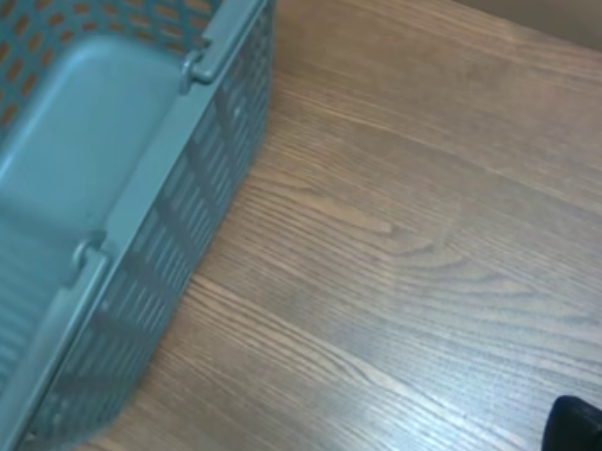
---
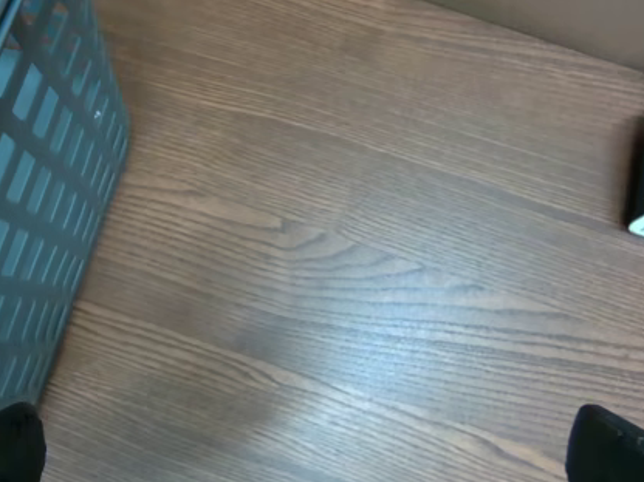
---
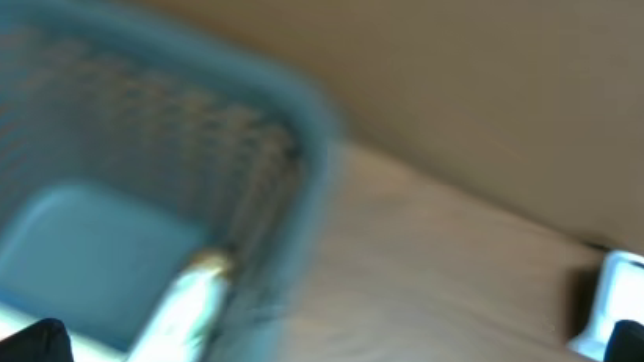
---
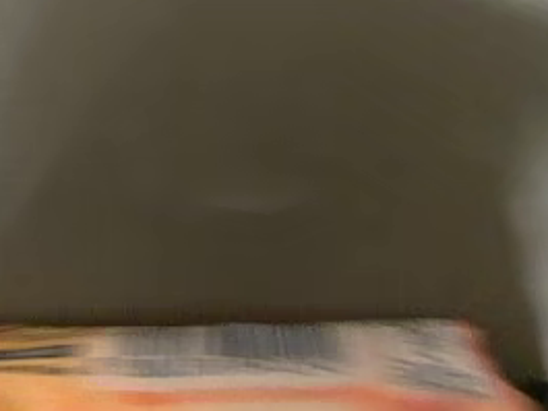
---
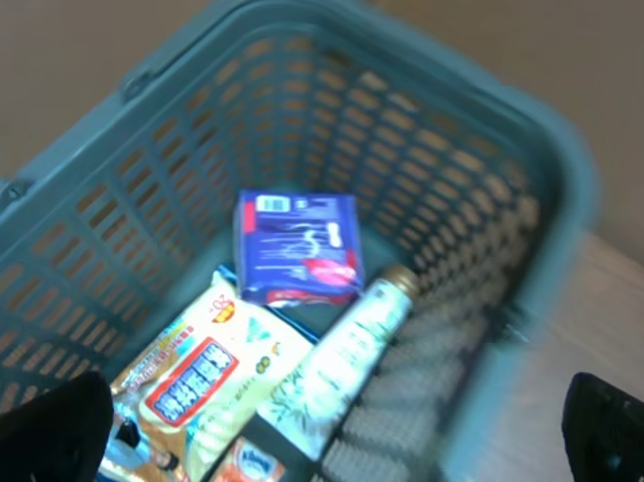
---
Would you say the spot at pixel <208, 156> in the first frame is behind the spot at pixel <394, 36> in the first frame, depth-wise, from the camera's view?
No

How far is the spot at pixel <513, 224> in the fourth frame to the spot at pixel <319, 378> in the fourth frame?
31 mm

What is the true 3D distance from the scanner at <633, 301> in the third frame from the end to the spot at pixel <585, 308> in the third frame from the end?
77 mm

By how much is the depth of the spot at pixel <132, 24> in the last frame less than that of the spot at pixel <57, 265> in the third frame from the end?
119 mm

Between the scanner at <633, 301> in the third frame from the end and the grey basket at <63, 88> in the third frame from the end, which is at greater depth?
The scanner

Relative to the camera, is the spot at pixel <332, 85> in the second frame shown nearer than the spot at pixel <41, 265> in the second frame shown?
No

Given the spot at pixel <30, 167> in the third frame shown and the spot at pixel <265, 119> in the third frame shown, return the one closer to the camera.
The spot at pixel <265, 119> in the third frame shown

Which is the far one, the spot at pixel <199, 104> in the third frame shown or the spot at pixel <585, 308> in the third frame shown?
The spot at pixel <585, 308> in the third frame shown

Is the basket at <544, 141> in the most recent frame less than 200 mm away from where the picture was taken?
No

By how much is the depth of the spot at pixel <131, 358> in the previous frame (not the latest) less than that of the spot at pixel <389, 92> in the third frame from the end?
565 mm

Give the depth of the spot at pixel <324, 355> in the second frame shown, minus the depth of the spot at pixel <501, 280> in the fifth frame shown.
128 mm

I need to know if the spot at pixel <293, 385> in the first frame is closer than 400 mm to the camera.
No

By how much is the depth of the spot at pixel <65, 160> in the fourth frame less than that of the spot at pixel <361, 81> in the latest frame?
293 mm

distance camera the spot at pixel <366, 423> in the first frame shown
462 mm

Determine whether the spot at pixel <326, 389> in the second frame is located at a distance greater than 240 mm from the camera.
Yes

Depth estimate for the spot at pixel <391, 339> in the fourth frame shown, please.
86 mm

